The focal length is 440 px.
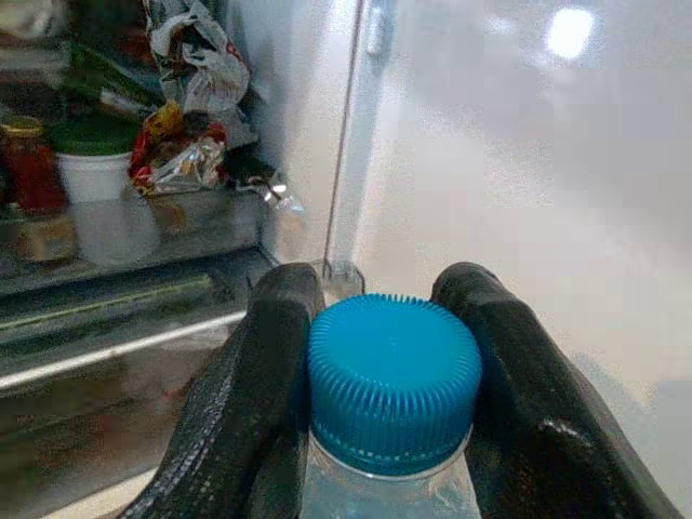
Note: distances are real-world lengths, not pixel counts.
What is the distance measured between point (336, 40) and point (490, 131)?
7.84 inches

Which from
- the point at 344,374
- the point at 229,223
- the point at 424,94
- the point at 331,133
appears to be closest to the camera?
the point at 344,374

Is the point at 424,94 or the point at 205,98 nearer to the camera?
the point at 424,94

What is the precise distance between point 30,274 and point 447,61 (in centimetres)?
50.2

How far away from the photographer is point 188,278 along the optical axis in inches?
23.39

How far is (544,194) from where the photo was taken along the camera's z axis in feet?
0.95

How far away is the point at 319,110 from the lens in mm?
474

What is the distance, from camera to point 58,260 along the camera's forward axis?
0.52 metres

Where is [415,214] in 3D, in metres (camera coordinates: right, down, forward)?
(0.063, -0.034, 0.392)

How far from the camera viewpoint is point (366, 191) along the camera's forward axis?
1.432ft

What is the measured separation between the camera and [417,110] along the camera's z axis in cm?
36.4

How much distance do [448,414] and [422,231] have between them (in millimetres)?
334

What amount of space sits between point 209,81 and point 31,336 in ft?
1.14

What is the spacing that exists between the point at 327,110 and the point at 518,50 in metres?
0.22

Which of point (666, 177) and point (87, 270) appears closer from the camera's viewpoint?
point (666, 177)

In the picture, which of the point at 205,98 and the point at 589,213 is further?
the point at 205,98

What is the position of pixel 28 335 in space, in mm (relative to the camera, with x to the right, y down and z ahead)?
(-346, 91, 482)

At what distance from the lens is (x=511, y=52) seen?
0.29 metres

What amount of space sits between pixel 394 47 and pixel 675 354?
29.6 centimetres

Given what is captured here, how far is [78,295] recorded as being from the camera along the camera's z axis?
1.746 ft

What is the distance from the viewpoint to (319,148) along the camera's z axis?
0.49 m

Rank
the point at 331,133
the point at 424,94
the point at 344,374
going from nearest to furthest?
1. the point at 344,374
2. the point at 424,94
3. the point at 331,133

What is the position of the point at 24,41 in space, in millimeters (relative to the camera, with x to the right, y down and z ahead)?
(-372, -245, 514)
